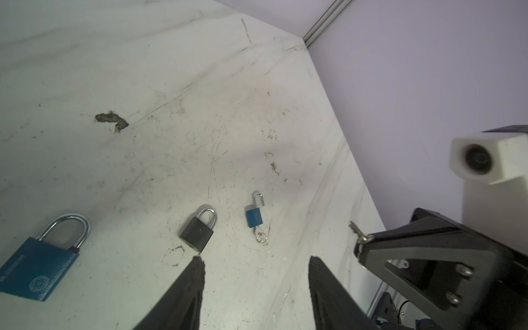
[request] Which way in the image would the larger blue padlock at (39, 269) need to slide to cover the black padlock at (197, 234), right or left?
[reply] right
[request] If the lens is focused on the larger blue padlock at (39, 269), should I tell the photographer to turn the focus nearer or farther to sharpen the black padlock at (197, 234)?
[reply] farther
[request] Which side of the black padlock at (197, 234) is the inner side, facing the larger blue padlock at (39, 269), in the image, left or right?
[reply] left
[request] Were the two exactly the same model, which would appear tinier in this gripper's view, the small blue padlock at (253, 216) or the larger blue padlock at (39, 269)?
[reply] the small blue padlock
